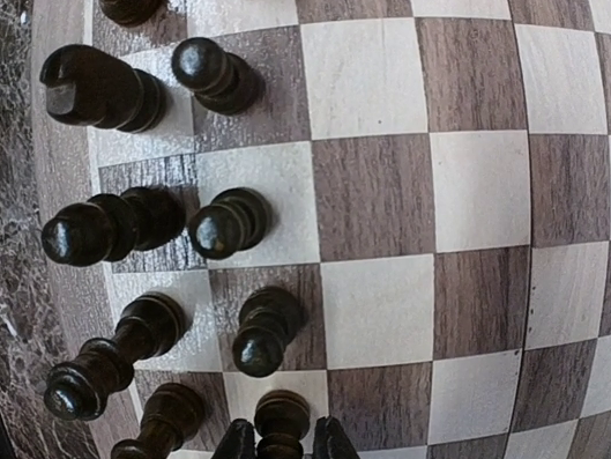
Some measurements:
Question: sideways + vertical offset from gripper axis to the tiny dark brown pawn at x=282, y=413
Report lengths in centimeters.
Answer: left 0.0 / up 0.4

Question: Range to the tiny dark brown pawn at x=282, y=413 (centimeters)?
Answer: 9.6

